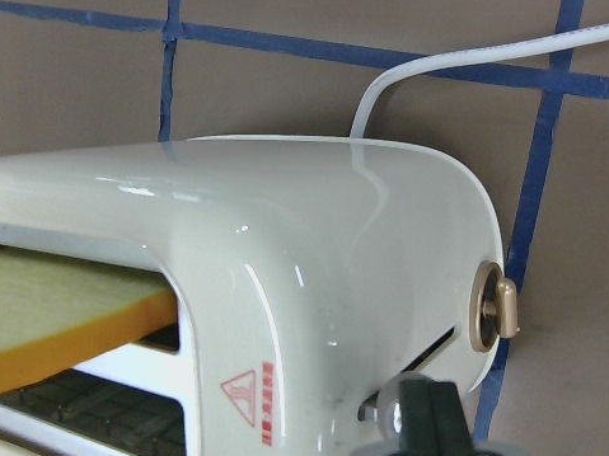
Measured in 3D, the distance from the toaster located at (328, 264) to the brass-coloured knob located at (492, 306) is 10.9 centimeters.
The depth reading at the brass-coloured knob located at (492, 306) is 25.0 centimeters.
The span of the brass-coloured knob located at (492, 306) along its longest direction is 3.7 centimeters.
